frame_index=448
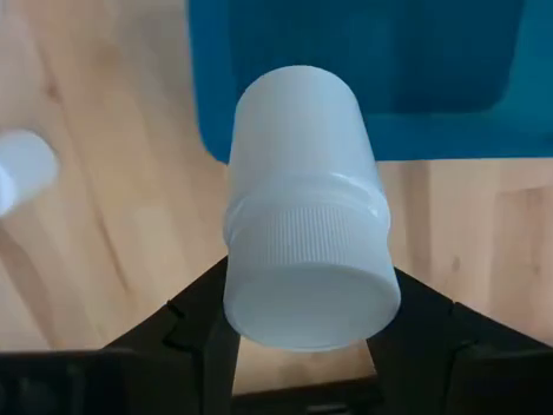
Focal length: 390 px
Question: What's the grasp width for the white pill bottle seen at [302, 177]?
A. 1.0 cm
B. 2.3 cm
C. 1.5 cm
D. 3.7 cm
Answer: D

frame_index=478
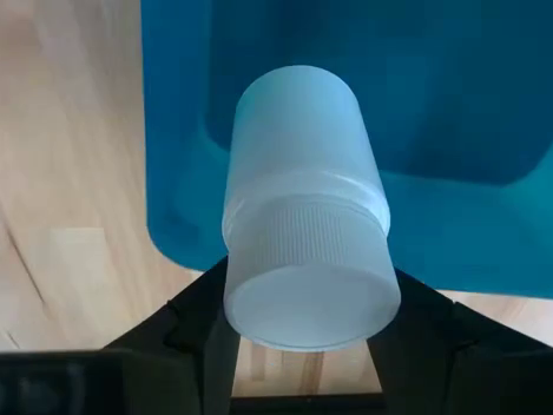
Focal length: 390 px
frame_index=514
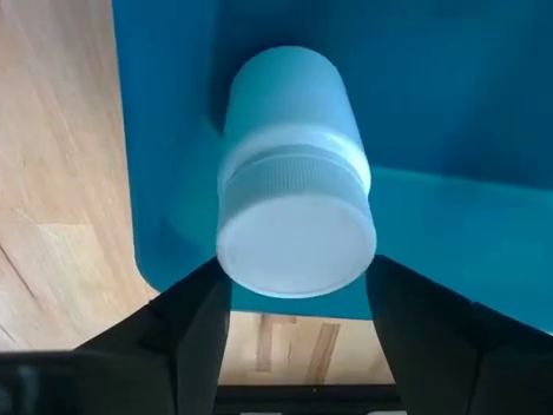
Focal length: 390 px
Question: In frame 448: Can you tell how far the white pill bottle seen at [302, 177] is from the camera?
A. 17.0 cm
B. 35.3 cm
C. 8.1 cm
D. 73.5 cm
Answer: C

